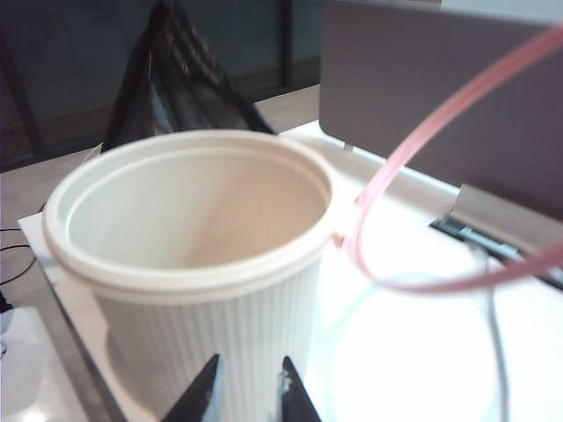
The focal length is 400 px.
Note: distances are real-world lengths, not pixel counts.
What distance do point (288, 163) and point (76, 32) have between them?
2.765m

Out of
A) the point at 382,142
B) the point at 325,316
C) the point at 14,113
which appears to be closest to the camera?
the point at 325,316

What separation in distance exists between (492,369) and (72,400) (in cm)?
49.4

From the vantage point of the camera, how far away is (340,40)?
886mm

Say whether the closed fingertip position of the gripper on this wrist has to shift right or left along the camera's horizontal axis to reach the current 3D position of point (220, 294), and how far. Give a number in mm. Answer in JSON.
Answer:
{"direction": "left", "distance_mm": 33}

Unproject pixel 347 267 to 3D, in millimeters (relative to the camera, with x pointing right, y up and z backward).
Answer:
(97, -93, -640)

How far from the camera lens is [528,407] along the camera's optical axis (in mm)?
440

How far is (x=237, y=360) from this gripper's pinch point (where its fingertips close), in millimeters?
240

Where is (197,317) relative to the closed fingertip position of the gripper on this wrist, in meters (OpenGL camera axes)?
(-0.052, -0.037, -0.179)

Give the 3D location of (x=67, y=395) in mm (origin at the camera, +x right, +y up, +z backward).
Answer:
(-255, -216, -467)

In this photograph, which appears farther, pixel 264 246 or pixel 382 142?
pixel 382 142

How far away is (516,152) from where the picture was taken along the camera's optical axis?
697mm

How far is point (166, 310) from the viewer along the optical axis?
270 mm

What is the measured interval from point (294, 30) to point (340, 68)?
109.47 inches

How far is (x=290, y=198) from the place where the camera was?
1.391ft

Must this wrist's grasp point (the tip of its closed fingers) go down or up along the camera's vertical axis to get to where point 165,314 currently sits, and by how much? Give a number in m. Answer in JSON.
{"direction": "down", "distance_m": 0.034}

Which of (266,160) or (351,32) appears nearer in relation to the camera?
(266,160)

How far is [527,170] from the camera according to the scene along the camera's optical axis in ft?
2.284

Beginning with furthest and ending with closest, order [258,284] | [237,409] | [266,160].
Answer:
[266,160] > [237,409] > [258,284]

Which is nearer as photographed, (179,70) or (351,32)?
(179,70)

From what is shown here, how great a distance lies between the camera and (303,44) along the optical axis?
353.6 centimetres

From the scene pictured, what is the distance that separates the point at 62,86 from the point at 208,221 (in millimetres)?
2685

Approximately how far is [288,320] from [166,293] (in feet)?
0.385

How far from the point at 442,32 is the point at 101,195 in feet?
2.077

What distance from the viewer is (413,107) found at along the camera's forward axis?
815 millimetres

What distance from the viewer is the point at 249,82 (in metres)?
3.366

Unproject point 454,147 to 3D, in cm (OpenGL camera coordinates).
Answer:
(32.7, 12.2, -78.3)
